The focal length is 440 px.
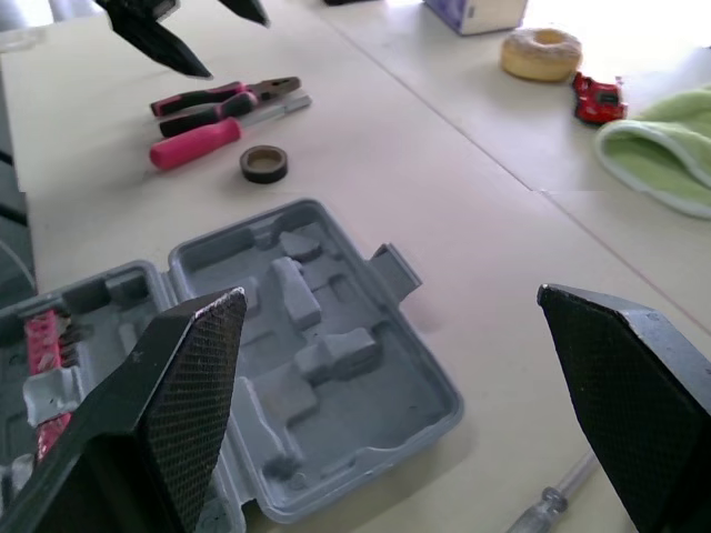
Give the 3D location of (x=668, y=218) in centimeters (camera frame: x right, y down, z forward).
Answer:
(25.5, -4.2, 35.3)

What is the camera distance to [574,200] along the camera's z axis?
36.5 centimetres

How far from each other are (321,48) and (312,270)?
0.35 metres

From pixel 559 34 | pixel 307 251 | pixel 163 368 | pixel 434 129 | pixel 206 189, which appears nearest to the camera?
pixel 163 368

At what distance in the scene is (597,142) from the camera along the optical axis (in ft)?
1.32

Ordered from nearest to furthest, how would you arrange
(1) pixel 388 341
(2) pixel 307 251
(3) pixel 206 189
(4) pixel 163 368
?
(4) pixel 163 368 < (1) pixel 388 341 < (2) pixel 307 251 < (3) pixel 206 189

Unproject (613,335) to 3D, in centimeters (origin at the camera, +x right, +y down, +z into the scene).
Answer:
(4.4, 1.1, 7.4)

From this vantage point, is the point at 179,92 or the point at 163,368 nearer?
the point at 163,368

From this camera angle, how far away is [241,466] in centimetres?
22.1

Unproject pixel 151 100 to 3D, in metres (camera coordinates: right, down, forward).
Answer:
(-0.215, -0.178, 0.457)

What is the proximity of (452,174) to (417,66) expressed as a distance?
197mm

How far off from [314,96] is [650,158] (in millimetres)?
330

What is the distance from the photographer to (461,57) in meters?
0.52

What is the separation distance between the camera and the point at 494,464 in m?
0.23

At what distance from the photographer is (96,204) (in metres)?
0.36

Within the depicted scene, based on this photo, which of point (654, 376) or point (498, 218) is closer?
point (654, 376)

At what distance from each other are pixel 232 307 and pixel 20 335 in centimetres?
26.8

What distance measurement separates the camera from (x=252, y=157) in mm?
392

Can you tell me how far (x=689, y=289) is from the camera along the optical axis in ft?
1.01

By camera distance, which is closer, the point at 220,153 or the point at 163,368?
the point at 163,368

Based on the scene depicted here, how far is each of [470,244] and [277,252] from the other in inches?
5.73

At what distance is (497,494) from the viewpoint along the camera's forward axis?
224 mm

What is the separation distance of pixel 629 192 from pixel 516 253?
0.440 feet
